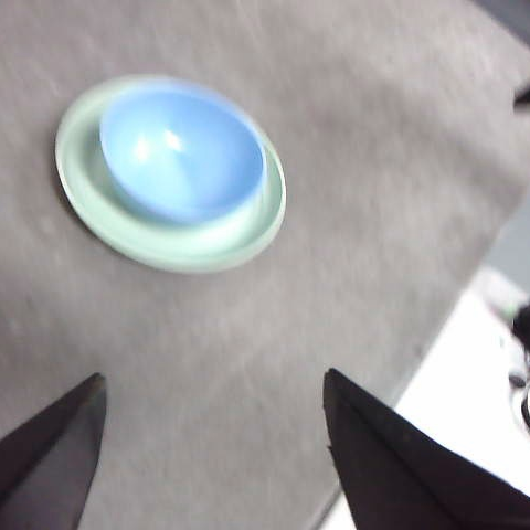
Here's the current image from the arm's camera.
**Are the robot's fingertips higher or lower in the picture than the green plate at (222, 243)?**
Lower.

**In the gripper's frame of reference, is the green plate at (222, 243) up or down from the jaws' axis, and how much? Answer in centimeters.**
6.2 centimetres down.

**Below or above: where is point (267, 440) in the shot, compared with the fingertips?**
Below.

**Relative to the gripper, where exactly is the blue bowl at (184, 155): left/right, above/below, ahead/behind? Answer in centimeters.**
3.0 centimetres to the left, then 0.5 centimetres up, then 36.1 centimetres forward.

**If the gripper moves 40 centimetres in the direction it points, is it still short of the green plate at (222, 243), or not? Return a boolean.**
False

